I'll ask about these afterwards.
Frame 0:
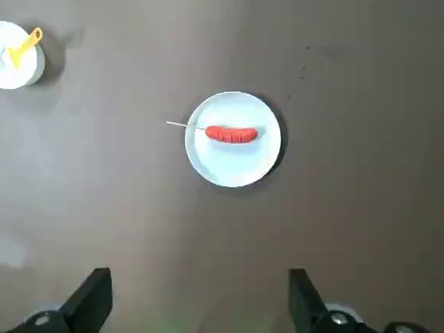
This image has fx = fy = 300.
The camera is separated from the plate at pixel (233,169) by 61cm.
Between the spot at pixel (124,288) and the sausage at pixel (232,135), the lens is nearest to the sausage at pixel (232,135).
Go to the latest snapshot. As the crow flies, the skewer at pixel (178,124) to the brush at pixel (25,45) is 31cm.
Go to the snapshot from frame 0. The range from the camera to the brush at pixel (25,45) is 54cm.
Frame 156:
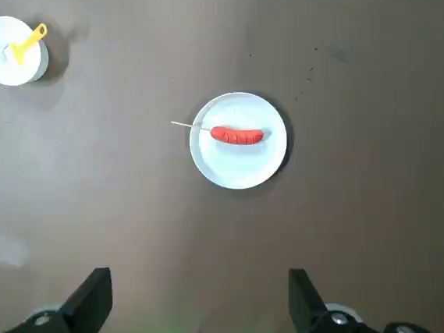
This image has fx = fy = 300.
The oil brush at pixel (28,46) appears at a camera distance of 54cm.
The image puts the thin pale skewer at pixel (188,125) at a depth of 59cm.
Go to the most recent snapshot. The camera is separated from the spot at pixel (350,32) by 55cm.
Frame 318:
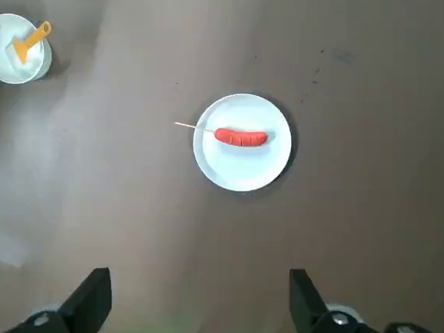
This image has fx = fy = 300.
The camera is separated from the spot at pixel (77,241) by 63cm.
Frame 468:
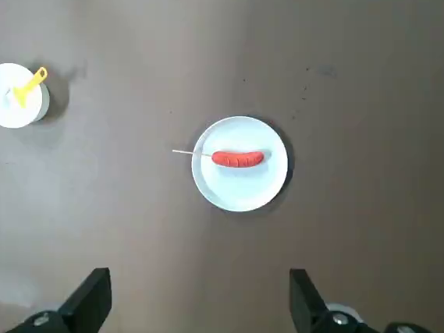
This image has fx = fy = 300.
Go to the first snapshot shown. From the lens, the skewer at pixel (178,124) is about 60cm away.
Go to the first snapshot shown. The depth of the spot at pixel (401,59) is 56cm.
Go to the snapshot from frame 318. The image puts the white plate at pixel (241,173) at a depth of 59cm.
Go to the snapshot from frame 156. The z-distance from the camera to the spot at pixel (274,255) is 63cm.
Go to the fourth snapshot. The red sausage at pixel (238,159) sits 57cm from the camera.
